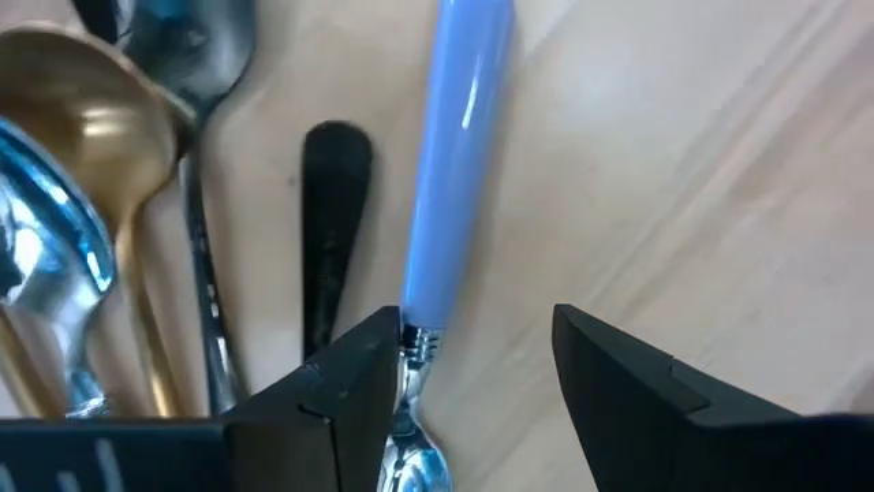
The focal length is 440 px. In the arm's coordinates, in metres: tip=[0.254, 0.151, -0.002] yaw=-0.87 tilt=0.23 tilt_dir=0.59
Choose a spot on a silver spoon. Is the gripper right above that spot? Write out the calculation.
Silver spoon: at (56, 254)
Going straight down, the gripper lands at: (476, 316)
Error right in the picture ≈ -0.100 m
Error up in the picture ≈ 0.019 m
Picture right, in the arm's axes = (cos(yaw), sin(yaw)) = (cos(-0.87), sin(-0.87)) = (0.645, -0.764)
Picture up, in the arm's axes = (-sin(yaw), cos(yaw)) = (0.764, 0.645)
Move = error right × picture right + error up × picture up = -0.100 × (0.645, -0.764) + 0.019 × (0.764, 0.645) = (-0.050, 0.089) m
New position = tip + move = (0.254, 0.151) + (-0.050, 0.089) = (0.204, 0.240) m
Length of the move = √((-0.050)² + 0.089²) = 0.102 m
Lined up (within 0.02 m)? 0.102 ≥ 0.02, so no
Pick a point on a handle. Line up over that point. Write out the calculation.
Handle: at (474, 25)
Going straight down, the gripper lands at: (476, 316)
Error right in the picture ≈ -0.003 m
Error up in the picture ≈ 0.069 m
Picture right, in the arm's axes = (cos(yaw), sin(yaw)) = (cos(-0.87), sin(-0.87)) = (0.645, -0.764)
Picture up, in the arm's axes = (-sin(yaw), cos(yaw)) = (0.764, 0.645)
Move = error right × picture right + error up × picture up = -0.003 × (0.645, -0.764) + 0.069 × (0.764, 0.645) = (0.051, 0.047) m
New position = tip + move = (0.254, 0.151) + (0.051, 0.047) = (0.305, 0.198) m
Length of the move = √(0.051² + 0.047²) = 0.069 m
Already lined up (within 0.02 m)? 0.069 ≥ 0.02, so no
